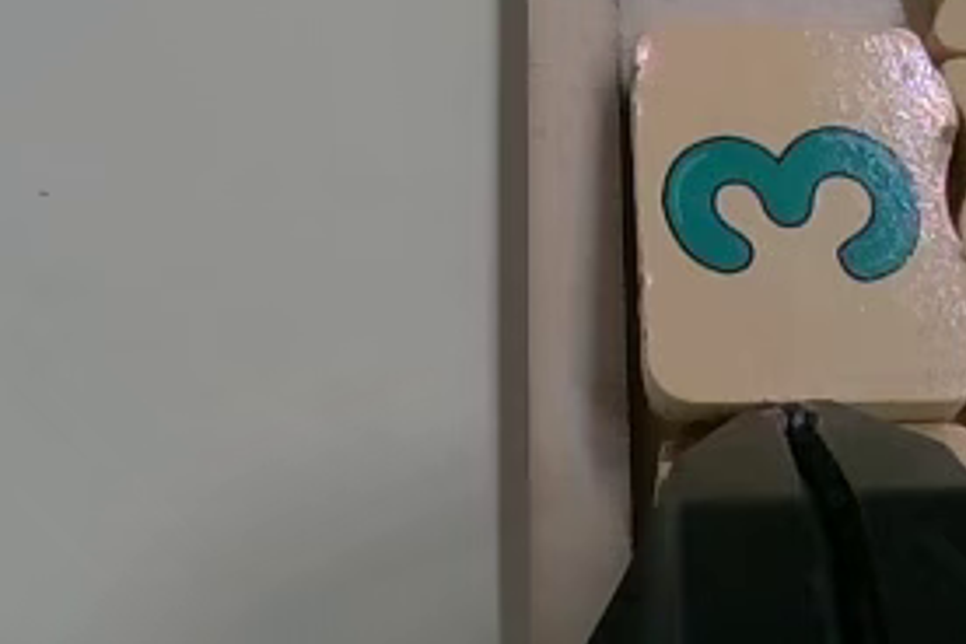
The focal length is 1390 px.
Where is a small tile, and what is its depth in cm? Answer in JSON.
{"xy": [810, 274], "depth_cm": 11.3}
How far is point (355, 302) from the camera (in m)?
0.116
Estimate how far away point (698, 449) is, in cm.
9.0
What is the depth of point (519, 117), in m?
0.122
